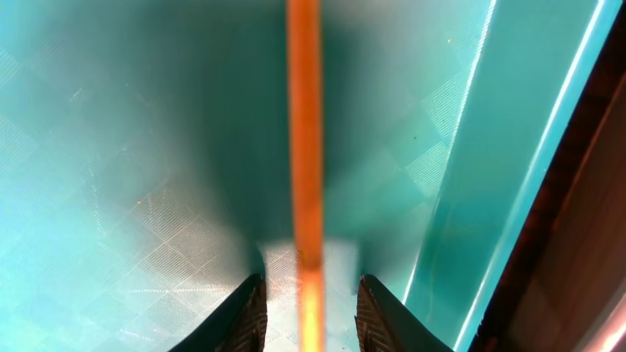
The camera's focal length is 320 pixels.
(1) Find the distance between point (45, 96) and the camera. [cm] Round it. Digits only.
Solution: 7
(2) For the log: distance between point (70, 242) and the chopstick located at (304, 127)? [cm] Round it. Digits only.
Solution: 7
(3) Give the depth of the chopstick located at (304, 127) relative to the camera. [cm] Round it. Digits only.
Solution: 7
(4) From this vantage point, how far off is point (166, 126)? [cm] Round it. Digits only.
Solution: 7
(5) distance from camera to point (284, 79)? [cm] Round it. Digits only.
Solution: 7
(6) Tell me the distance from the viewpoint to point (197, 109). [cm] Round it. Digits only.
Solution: 7
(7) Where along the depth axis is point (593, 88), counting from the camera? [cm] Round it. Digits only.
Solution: 7
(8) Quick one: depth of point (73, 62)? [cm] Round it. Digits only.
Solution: 6
